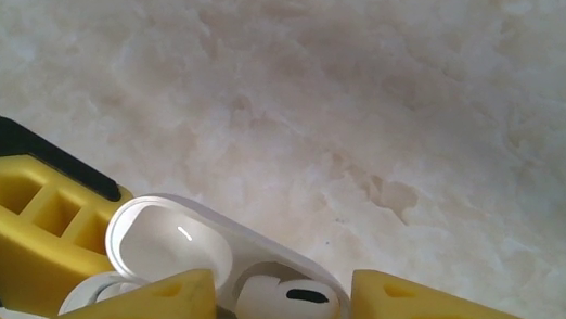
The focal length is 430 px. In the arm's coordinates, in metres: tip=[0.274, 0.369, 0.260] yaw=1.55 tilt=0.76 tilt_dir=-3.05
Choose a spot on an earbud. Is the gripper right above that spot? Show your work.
Earbud: at (295, 314)
Going straight down, the gripper lands at: (282, 290)
Gap right in the image ~ 0.003 m
Gap up in the image ~ -0.004 m
Image right, in the arm's axes = (cos(yaw), sin(yaw)) = (cos(1.55), sin(1.55)) = (0.021, 1.000)
Image up, in the arm's axes = (-sin(yaw), cos(yaw)) = (-1.000, 0.021)
Move = gap right * image right + gap up * image up = 0.003 * (0.021, 1.000) + (-0.004) * (-1.000, 0.021) = (0.004, 0.003) m
Goal = tip + move = (0.274, 0.369) + (0.004, 0.003) = (0.278, 0.372) m
Distance to move = sqrt(0.004**2 + 0.003**2) = 0.005 m
Lined up (within 0.02 m)? 0.005 < 0.02, so yes
